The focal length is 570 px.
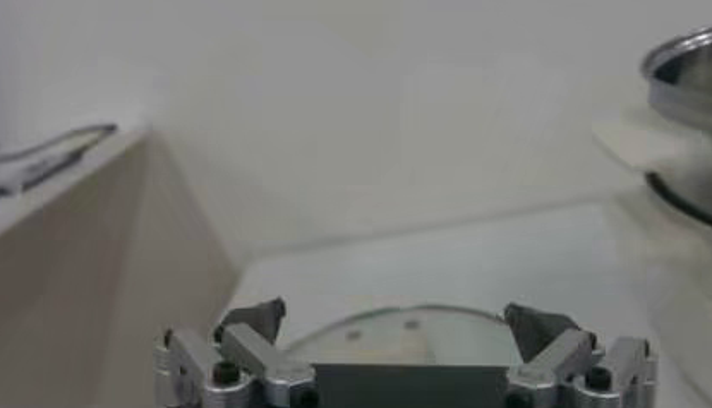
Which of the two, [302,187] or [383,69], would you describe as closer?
[383,69]

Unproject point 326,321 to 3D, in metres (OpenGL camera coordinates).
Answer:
(-0.029, -0.117, -0.573)

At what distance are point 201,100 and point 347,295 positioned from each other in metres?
0.288

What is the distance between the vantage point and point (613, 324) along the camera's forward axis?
468 millimetres

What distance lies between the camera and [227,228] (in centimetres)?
73.6

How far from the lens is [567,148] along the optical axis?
2.125 feet

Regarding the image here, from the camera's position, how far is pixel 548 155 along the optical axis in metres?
0.653

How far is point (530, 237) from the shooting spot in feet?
2.055

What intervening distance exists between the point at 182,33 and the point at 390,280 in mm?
365

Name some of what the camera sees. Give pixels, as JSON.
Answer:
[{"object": "cover", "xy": [390, 343]}]

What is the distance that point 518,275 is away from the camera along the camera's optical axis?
0.567 metres

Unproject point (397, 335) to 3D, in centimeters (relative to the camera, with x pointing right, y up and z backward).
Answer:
(3.8, -11.8, -51.9)

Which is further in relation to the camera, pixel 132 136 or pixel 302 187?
pixel 302 187

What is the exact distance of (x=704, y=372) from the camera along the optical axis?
36.4 cm

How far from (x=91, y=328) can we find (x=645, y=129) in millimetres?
766

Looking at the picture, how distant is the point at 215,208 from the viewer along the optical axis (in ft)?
2.383

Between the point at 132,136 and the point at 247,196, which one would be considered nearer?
the point at 132,136

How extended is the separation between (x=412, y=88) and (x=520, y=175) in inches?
6.56
